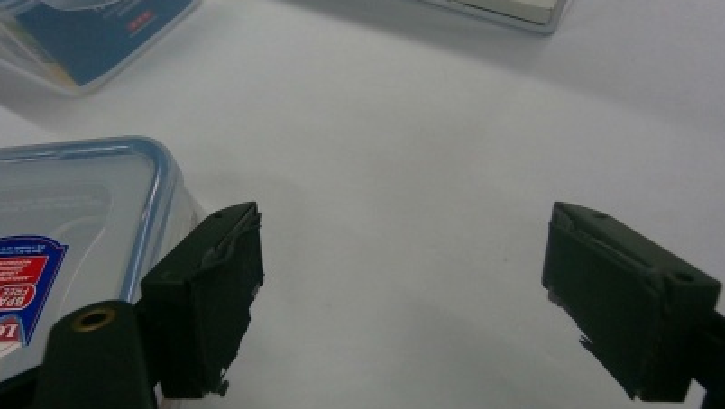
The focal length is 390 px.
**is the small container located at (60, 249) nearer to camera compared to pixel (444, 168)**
yes

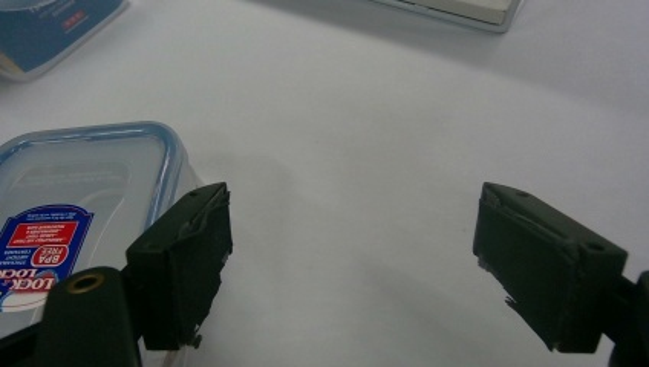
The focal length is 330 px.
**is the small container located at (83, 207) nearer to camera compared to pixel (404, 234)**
yes

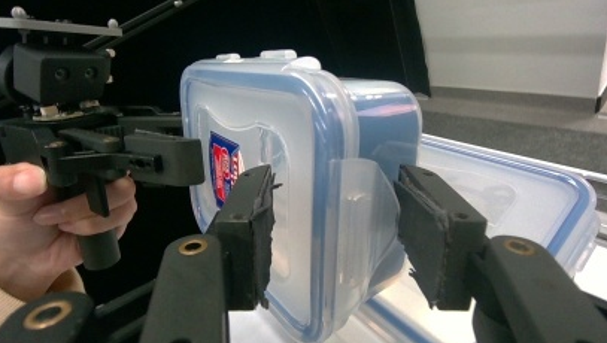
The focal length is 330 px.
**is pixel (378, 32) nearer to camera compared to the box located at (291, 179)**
no

